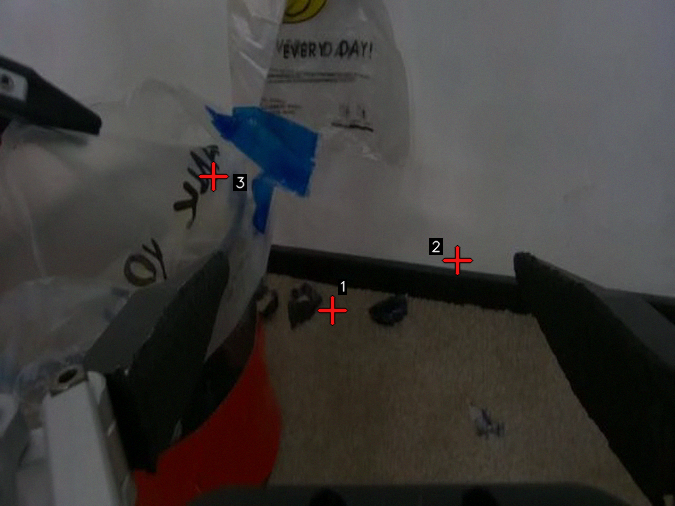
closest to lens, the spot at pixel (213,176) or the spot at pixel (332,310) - the spot at pixel (213,176)
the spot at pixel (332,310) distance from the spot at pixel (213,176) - 35 centimeters
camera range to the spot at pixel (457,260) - 52 centimeters
